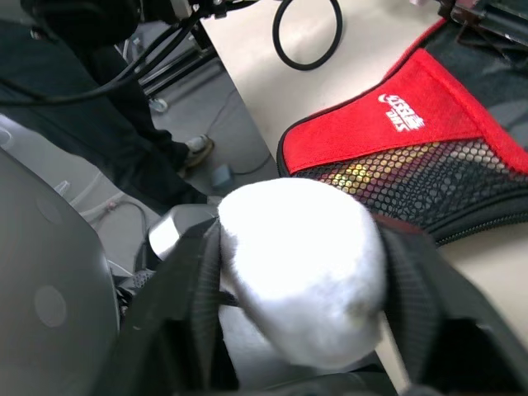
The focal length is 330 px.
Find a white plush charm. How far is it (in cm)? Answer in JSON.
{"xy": [303, 255], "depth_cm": 7.6}
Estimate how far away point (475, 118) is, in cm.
15.6
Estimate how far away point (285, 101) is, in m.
0.26
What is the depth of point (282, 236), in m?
0.08
